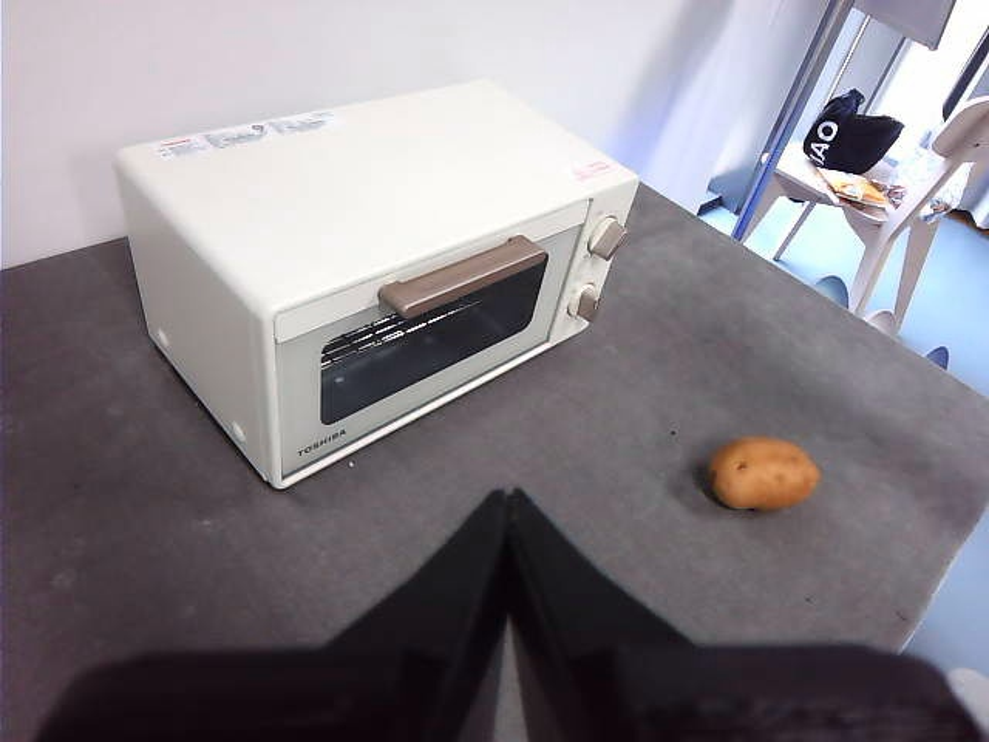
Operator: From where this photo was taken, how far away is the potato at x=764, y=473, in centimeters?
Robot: 59.5 centimeters.
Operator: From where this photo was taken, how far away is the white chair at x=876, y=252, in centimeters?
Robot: 181.1 centimeters.
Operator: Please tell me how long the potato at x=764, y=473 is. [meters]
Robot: 0.093 meters.
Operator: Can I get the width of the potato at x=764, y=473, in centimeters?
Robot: 6.4 centimeters.
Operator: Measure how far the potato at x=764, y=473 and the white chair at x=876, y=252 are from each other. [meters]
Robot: 1.473 meters.
